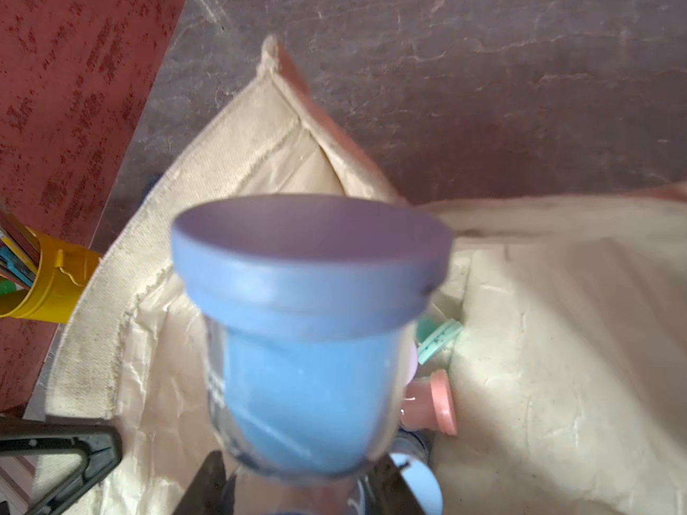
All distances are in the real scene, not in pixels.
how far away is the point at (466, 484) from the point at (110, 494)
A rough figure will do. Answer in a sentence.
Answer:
The point at (466, 484) lies at a distance from the point at (110, 494) of about 24 cm.
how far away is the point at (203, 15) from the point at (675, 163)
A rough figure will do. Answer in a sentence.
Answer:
The point at (203, 15) lies at a distance from the point at (675, 163) of about 57 cm.
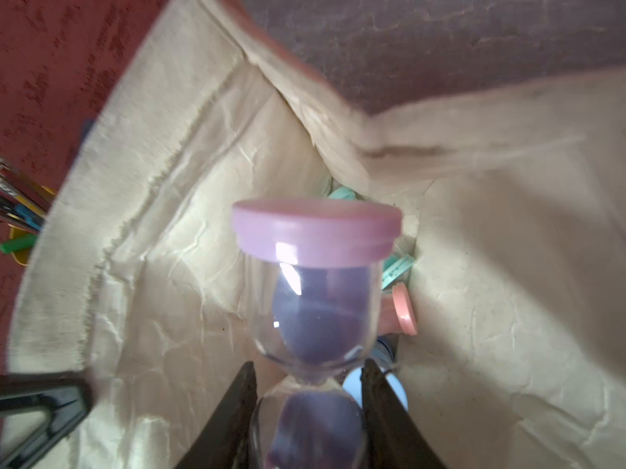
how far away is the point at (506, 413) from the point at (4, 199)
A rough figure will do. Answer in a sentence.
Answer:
The point at (506, 413) lies at a distance from the point at (4, 199) of about 48 cm.
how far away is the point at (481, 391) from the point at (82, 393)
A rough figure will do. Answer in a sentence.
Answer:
The point at (481, 391) lies at a distance from the point at (82, 393) of about 26 cm.
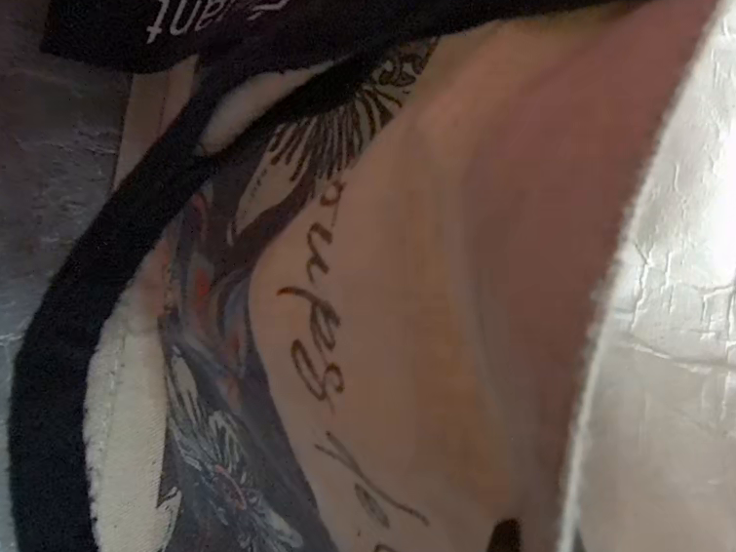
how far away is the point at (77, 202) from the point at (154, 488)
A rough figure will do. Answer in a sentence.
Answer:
The point at (77, 202) lies at a distance from the point at (154, 488) of about 10 cm.
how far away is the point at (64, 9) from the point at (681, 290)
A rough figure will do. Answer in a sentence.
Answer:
The point at (64, 9) lies at a distance from the point at (681, 290) of about 26 cm.
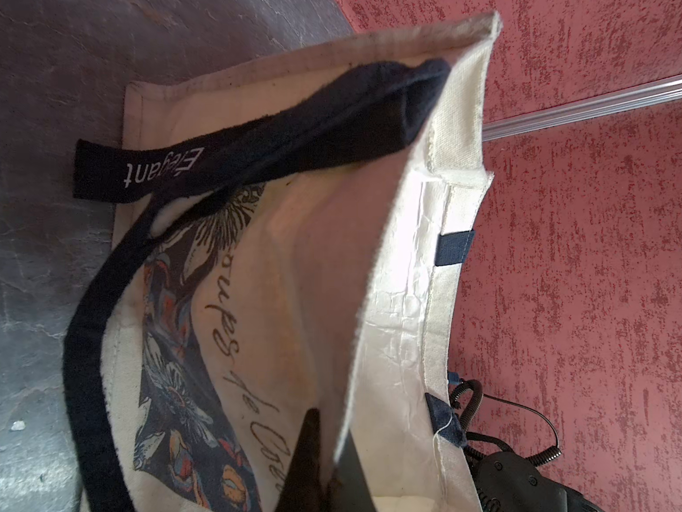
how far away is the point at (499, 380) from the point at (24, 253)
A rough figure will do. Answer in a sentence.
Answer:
The point at (499, 380) lies at a distance from the point at (24, 253) of about 88 cm.
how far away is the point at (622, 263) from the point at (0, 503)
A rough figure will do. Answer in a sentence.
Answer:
The point at (622, 263) lies at a distance from the point at (0, 503) of about 98 cm.
